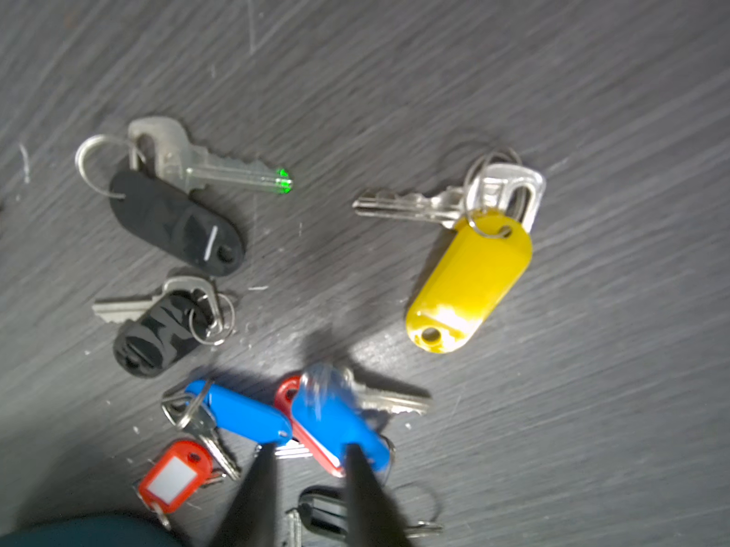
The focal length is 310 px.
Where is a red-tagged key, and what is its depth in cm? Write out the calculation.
Pixel: (179, 473)
Edges: (158, 460), (192, 493)
Apparent span = √((192 − 158)² + (493 − 460)²) = 47 px
Actual span ≈ 2.4 cm
Distance from the camera = focal length × actual span / apparent span = 310 × 2.4 / 47 = 15.8 cm
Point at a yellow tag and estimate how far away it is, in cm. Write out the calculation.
Pixel: (482, 264)
Edges: (432, 352), (507, 217)
Apparent span = √((507 − 432)² + (352 − 217)²) = 154 px
Actual span ≈ 4.8 cm
Distance from the camera = focal length × actual span / apparent span = 310 × 4.8 / 154 = 9.7 cm
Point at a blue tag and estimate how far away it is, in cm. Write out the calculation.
Pixel: (244, 417)
Edges: (204, 400), (291, 435)
Apparent span = √((291 − 204)² + (435 − 400)²) = 94 px
Actual span ≈ 4.0 cm
Distance from the camera = focal length × actual span / apparent span = 310 × 4.0 / 94 = 13.2 cm
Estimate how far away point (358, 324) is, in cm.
11.7
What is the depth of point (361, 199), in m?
0.10
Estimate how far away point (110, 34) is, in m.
0.09
